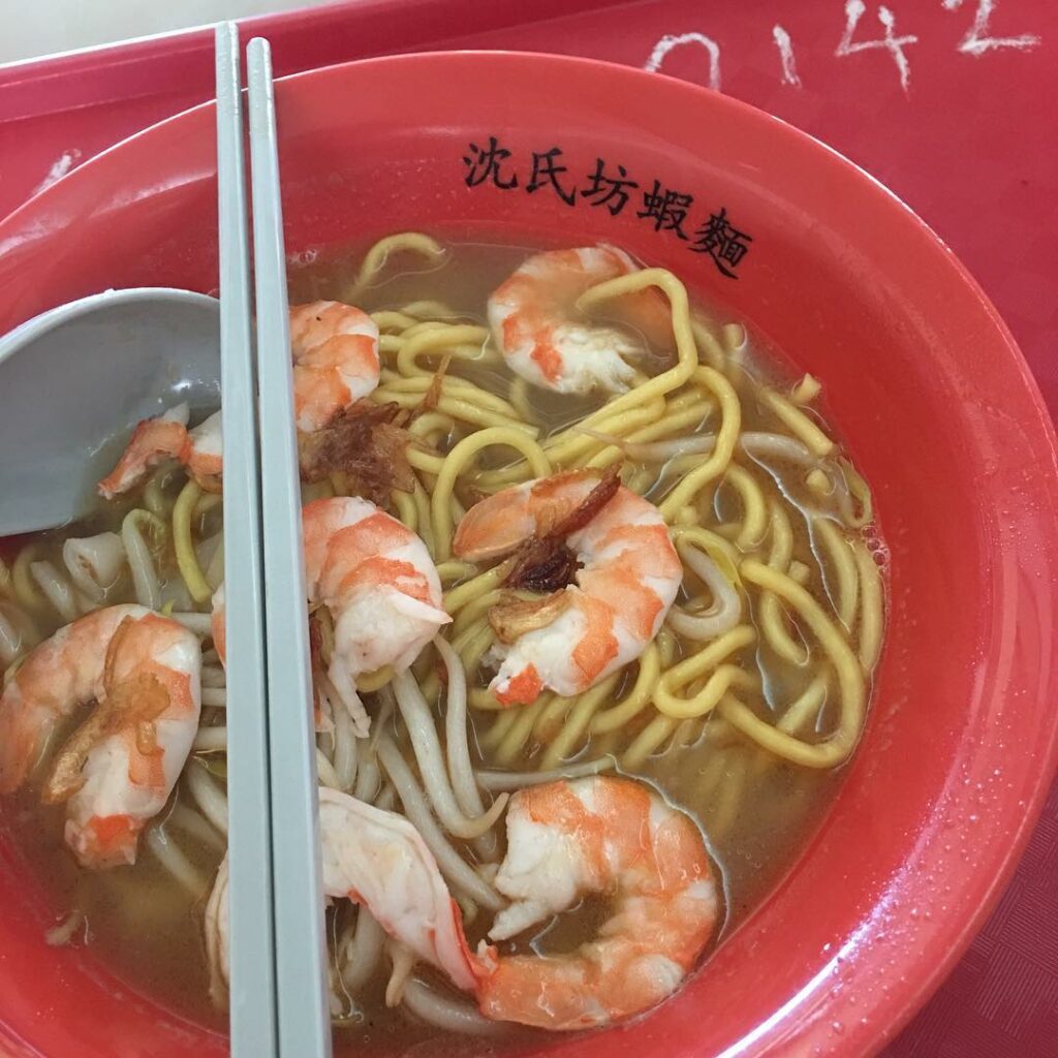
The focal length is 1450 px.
Prompt: Along the viewing direction, how far away is the prawn tail at column 145, row 454 (cm)? Number only.
Response: 25.4

Prompt: Quick check: how far is the surface at column 69, row 674 from the cooked prawn at column 316, row 397 (cm)? Number only.
Response: 6.3

Prompt: depth from camera for the surface at column 489, row 430
Use cm. Number only.
Response: 25.9

Prompt: please estimate depth for the cooked prawn at column 316, row 397
Use cm. Number only.
Response: 25.4

Prompt: I want to know how far the surface at column 69, row 674 is from the camera. Use cm. Number only.
Response: 23.5

